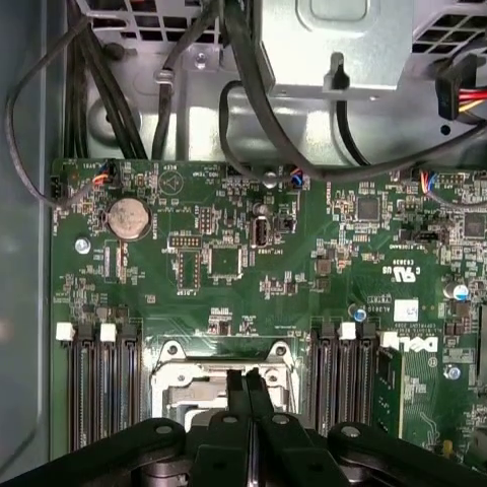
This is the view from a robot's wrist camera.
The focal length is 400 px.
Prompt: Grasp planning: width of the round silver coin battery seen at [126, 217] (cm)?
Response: It's about 2.3 centimetres across.

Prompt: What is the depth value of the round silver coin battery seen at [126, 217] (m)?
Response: About 0.201 metres from the camera.

